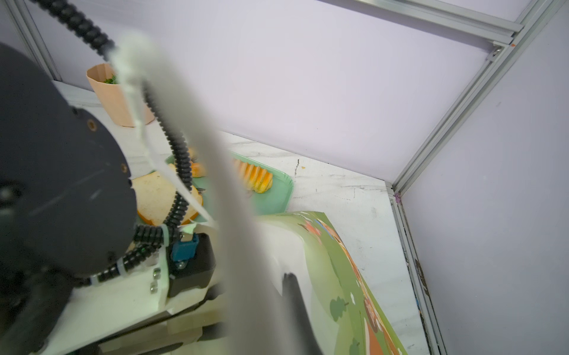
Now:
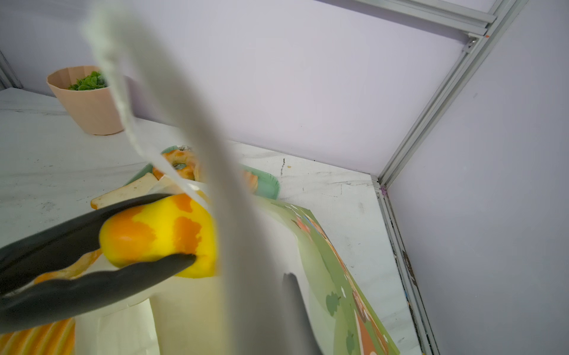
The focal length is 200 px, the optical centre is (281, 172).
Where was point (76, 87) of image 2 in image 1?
[110, 81]
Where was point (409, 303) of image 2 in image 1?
[420, 312]
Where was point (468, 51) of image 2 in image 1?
[492, 59]
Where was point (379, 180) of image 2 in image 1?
[393, 187]
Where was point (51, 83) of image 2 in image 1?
[89, 77]
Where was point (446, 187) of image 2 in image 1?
[464, 196]
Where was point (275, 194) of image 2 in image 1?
[288, 193]
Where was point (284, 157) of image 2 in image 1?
[299, 158]
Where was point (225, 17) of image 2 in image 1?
[250, 21]
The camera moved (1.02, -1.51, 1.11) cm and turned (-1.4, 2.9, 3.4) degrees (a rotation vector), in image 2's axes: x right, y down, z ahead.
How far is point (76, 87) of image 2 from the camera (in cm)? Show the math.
Match in image 1: (110, 81)
Lens distortion: small, but non-square pixels can throw off triangulation
Depth by eye ≈ 46.0 cm
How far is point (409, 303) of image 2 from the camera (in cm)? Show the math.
Match in image 1: (420, 312)
Lens distortion: small, but non-square pixels can throw off triangulation
Depth by eye ≈ 39.4 cm
